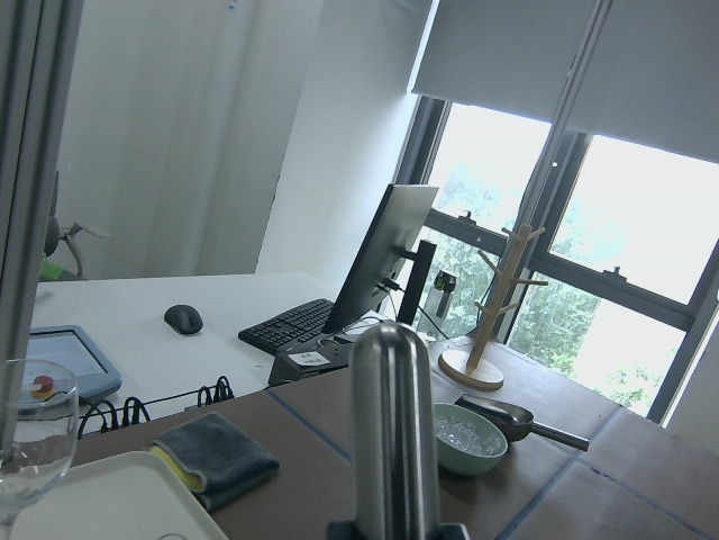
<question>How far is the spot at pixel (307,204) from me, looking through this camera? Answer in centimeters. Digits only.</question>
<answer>264.1</answer>
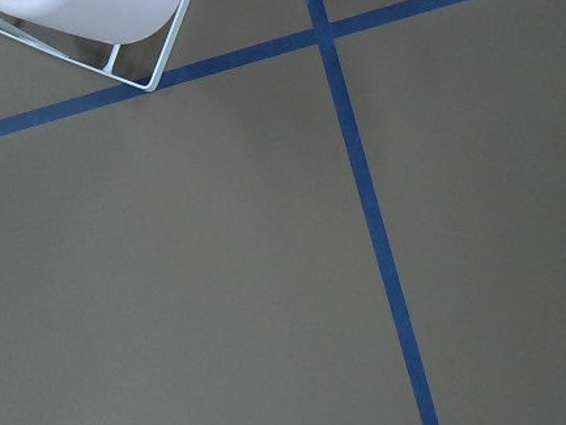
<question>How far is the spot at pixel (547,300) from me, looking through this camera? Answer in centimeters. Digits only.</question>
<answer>38.1</answer>
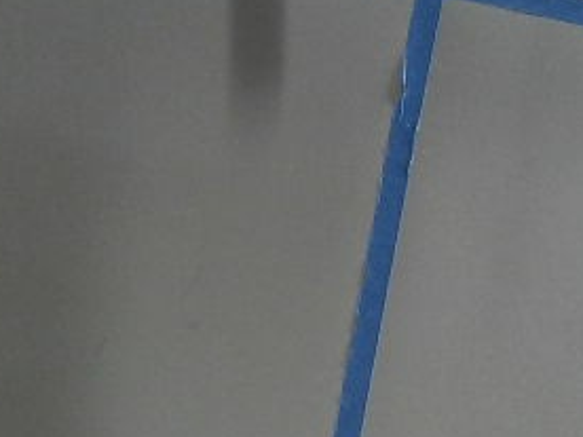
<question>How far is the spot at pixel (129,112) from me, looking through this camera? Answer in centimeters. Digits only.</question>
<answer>35.2</answer>
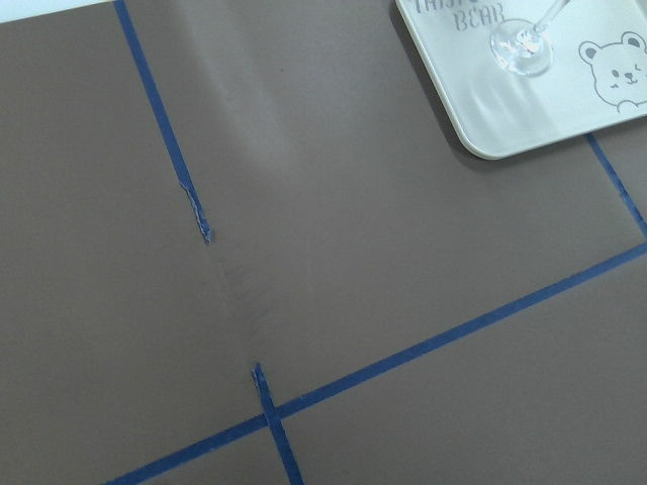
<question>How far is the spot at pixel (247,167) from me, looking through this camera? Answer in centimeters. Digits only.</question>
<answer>41.3</answer>
